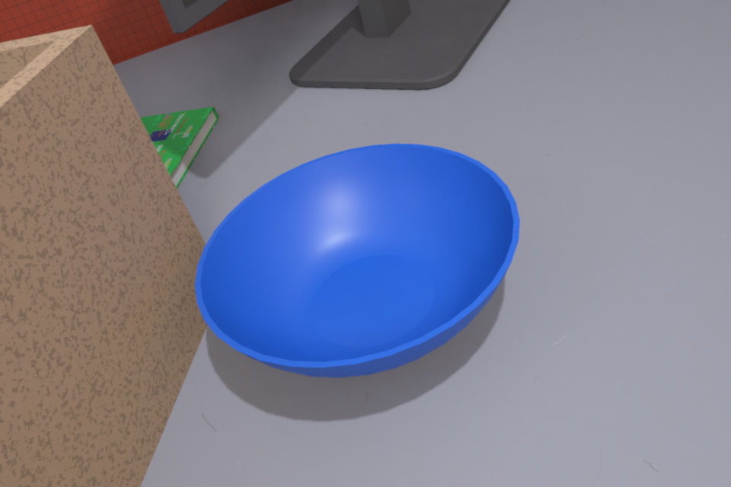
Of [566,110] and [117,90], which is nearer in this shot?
[117,90]

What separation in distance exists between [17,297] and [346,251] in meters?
0.192

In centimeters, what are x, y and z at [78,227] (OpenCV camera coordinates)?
(-12.4, -0.7, 27.1)

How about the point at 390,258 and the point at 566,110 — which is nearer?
the point at 390,258

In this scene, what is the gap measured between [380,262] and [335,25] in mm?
408

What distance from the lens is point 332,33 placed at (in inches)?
25.57

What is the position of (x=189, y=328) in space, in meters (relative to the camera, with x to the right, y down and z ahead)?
(-0.099, 0.048, 0.352)

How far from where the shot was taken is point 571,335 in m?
0.307

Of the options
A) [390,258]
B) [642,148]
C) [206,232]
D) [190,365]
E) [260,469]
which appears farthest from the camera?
[206,232]

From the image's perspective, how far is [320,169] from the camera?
387mm

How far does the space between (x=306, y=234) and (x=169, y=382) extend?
117 millimetres

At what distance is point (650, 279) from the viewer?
322 mm

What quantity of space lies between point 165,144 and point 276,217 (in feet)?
0.675

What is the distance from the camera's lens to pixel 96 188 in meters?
0.285

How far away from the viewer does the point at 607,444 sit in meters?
0.261

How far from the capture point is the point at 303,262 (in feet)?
1.245

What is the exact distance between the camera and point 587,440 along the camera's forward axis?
0.868 feet
